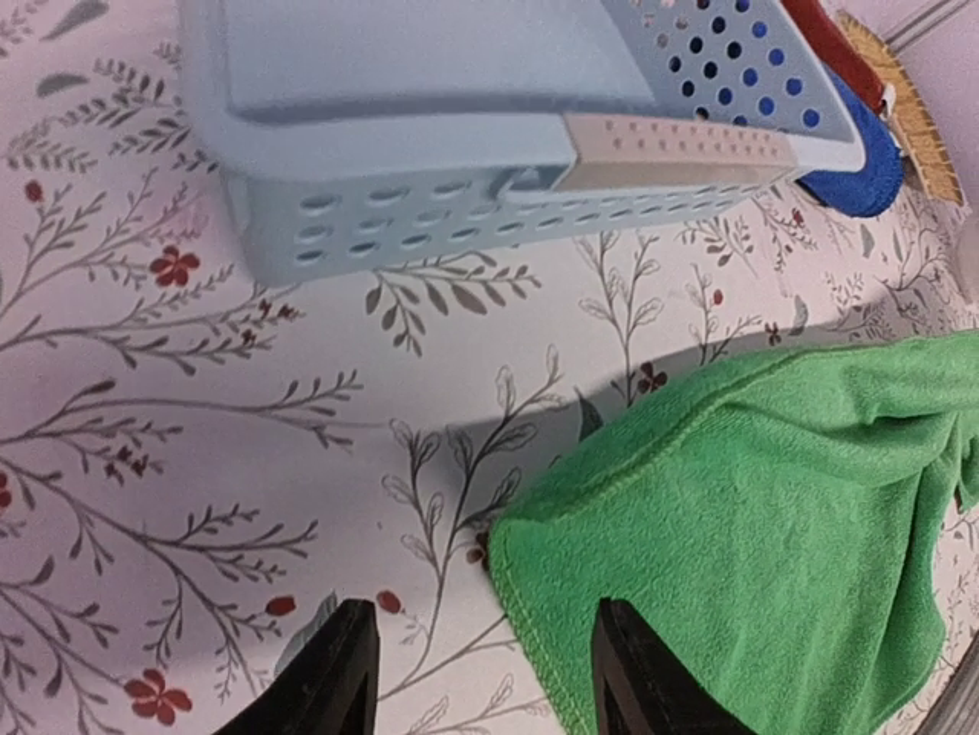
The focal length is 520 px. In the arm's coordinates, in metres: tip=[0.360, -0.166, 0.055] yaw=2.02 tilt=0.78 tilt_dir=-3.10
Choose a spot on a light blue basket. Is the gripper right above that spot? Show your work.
Light blue basket: pixel (378, 130)
Going straight down, the gripper lands at: (421, 582)
Gap right in the image ≈ -0.030 m
Gap up in the image ≈ 0.081 m
Image right, in the arm's axes = (cos(yaw), sin(yaw)) = (cos(2.02), sin(2.02)) = (-0.434, 0.901)
Image up, in the arm's axes = (-sin(yaw), cos(yaw)) = (-0.901, -0.434)
Move = gap right × image right + gap up × image up = -0.030 × (-0.434, 0.901) + 0.081 × (-0.901, -0.434) = (-0.060, -0.062) m
Target = tip + move = (0.360, -0.166) + (-0.060, -0.062) = (0.300, -0.228) m
Distance to move = √((-0.060)² + (-0.062)²) = 0.086 m
Lined up (within 0.02 m)? 0.086 ≥ 0.02, so no
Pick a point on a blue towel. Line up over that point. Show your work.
Blue towel: pixel (865, 192)
Going straight down, the gripper lands at: (421, 582)
Gap right in the image ≈ 0.234 m
Gap up in the image ≈ 0.175 m
Image right, in the arm's axes = (cos(yaw), sin(yaw)) = (cos(2.02), sin(2.02)) = (-0.434, 0.901)
Image up, in the arm's axes = (-sin(yaw), cos(yaw)) = (-0.901, -0.434)
Move = gap right × image right + gap up × image up = 0.234 × (-0.434, 0.901) + 0.175 × (-0.901, -0.434) = (-0.259, 0.135) m
Target = tip + move = (0.360, -0.166) + (-0.259, 0.135) = (0.101, -0.031) m
Distance to move = √((-0.259)² + 0.135²) = 0.292 m
Lined up before moving (within 0.02 m)? 0.292 ≥ 0.02, so no
